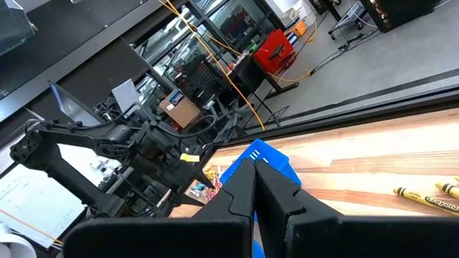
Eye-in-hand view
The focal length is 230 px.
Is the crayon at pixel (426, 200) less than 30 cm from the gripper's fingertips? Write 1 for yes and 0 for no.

1

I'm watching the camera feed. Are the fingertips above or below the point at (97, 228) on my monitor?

above

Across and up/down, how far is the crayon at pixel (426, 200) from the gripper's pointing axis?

right 17.3 cm; down 8.6 cm

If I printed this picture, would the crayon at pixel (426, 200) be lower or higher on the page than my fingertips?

lower

